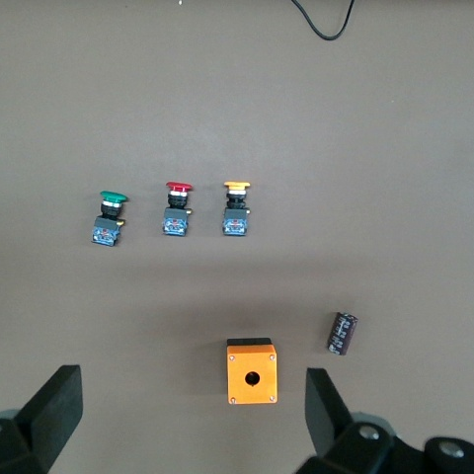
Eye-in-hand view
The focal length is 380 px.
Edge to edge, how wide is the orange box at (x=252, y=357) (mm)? 71 millimetres.
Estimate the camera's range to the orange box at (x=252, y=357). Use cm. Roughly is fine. 56 centimetres.
